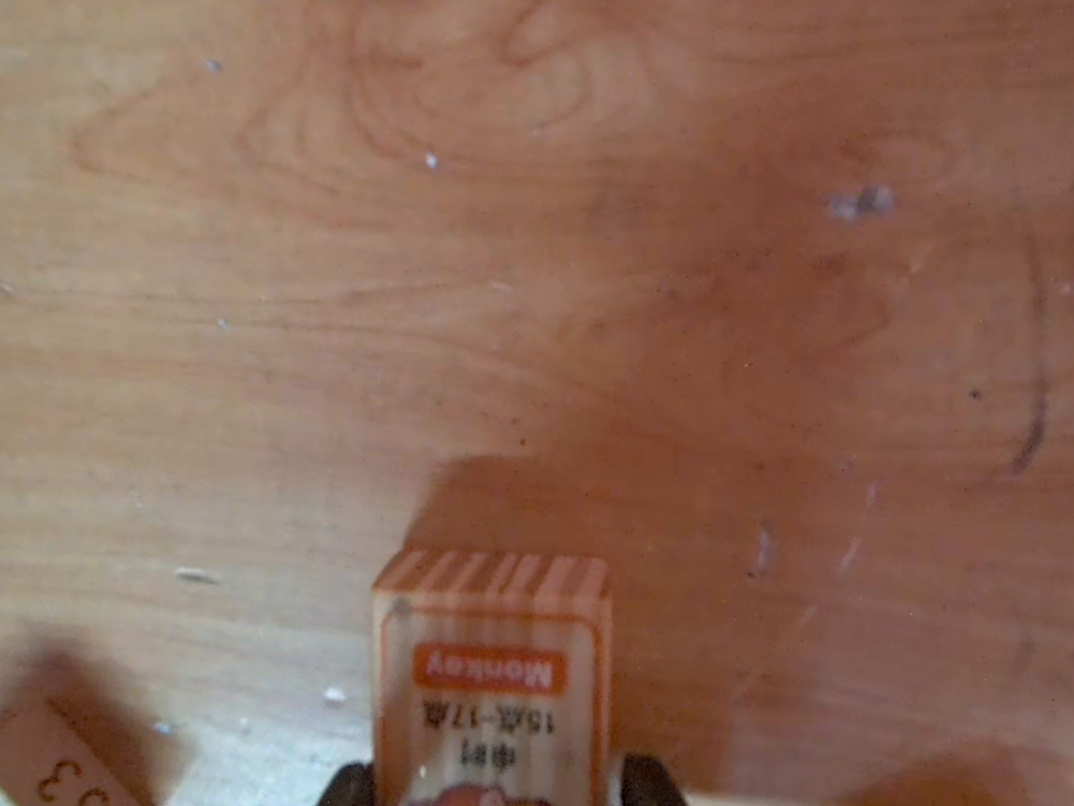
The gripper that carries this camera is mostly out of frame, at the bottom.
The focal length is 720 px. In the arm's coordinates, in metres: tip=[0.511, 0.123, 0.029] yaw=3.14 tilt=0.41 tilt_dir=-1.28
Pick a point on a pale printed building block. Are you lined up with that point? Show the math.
Pale printed building block: pixel (489, 711)
Spot straight below the gripper: (506, 802)
Gap right in the image: about -0.002 m
Gap up in the image: about 0.015 m
Image right, in the arm's axes = (cos(yaw), sin(yaw)) = (cos(3.14), sin(3.14)) = (-1.000, 0.002)
Image up, in the arm's axes = (-sin(yaw), cos(yaw)) = (-0.002, -1.000)
Move = gap right * image right + gap up * image up = -0.002 * (-1.000, 0.002) + 0.015 * (-0.002, -1.000) = (0.002, -0.015) m
Target = tip + move = (0.511, 0.123) + (0.002, -0.015) = (0.513, 0.108) m
Distance to move = sqrt(0.002^2 + (-0.015)^2) = 0.015 m
Lined up (within 0.02 m)? 0.015 < 0.02, so yes
